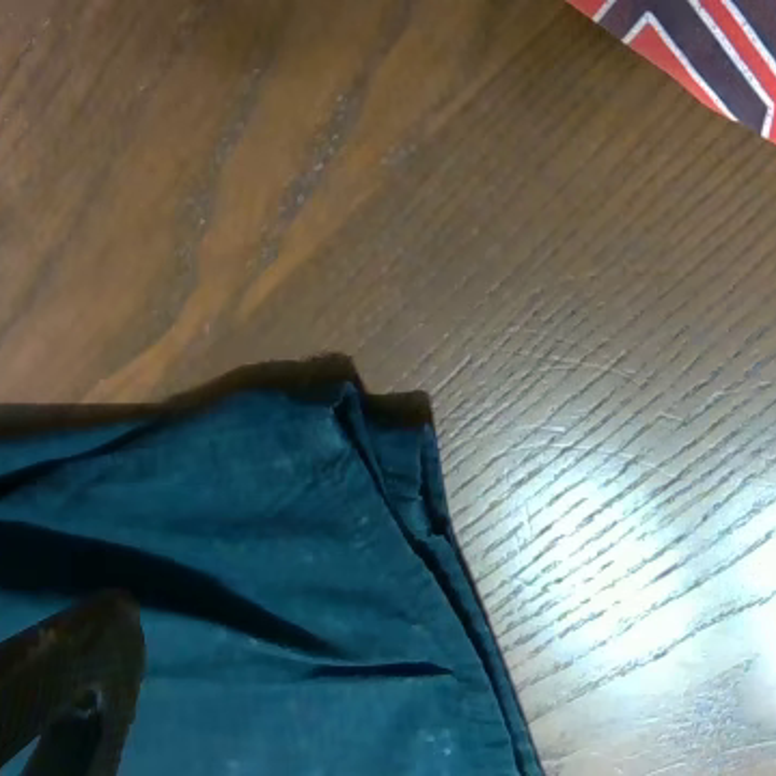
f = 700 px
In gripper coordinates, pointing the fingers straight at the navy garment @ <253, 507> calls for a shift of 0.072 m left and 0.056 m down.
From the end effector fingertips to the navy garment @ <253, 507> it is 0.146 m.
